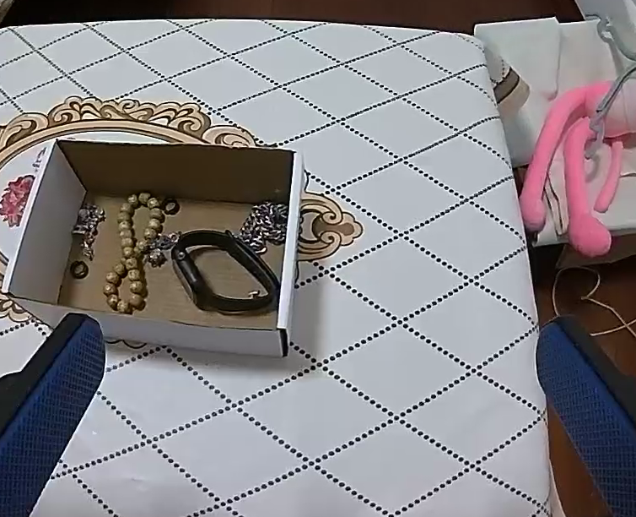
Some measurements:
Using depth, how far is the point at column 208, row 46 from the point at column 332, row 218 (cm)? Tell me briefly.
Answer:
roughly 21.5cm
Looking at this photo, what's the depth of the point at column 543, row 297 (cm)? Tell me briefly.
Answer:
Approximately 83.7cm.
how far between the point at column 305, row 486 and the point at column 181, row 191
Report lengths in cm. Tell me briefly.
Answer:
The distance is about 22.8cm.
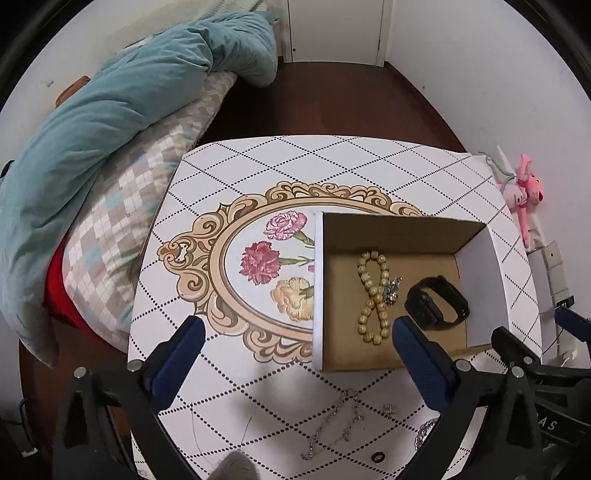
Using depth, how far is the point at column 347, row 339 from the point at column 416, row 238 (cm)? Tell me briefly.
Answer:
roughly 12.0cm
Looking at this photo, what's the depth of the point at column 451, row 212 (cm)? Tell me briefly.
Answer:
Approximately 25.9cm.
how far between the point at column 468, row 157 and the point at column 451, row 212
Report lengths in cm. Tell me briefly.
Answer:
The distance is about 17.5cm.
